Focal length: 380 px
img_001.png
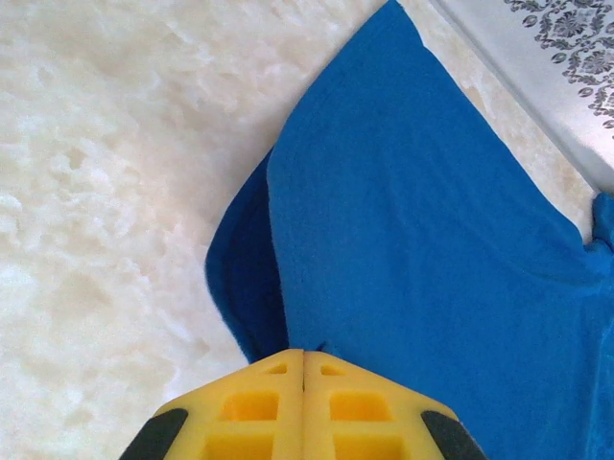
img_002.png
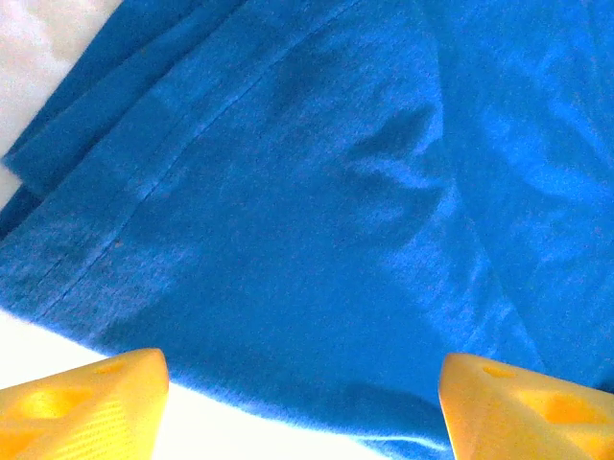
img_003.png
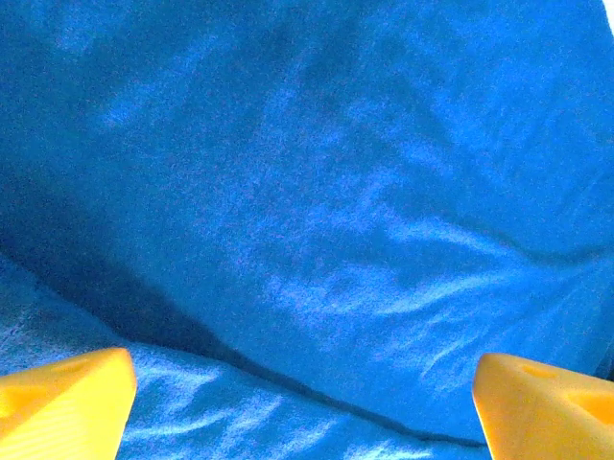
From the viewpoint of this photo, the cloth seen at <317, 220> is 6 inches away.
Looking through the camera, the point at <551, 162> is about 8 inches away.
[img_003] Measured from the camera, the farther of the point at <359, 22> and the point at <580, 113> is the point at <580, 113>.
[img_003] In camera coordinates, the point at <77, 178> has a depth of 4 inches.
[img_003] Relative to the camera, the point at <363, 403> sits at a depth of 7 inches.
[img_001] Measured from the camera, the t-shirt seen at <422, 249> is 14 inches away.
